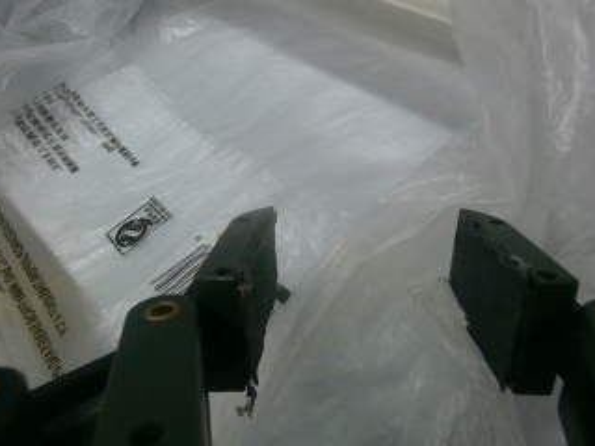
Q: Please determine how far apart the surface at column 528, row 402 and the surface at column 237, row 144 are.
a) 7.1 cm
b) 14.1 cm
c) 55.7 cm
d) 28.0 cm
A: b) 14.1 cm
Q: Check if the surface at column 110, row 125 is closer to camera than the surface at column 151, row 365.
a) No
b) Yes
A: a) No
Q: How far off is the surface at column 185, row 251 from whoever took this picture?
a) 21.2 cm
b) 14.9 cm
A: b) 14.9 cm
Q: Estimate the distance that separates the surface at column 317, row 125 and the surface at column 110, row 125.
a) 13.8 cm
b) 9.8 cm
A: b) 9.8 cm
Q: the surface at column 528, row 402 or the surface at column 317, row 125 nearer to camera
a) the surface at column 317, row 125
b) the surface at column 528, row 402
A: b) the surface at column 528, row 402
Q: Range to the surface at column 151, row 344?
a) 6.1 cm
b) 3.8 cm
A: a) 6.1 cm
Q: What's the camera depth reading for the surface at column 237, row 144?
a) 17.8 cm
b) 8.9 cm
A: a) 17.8 cm
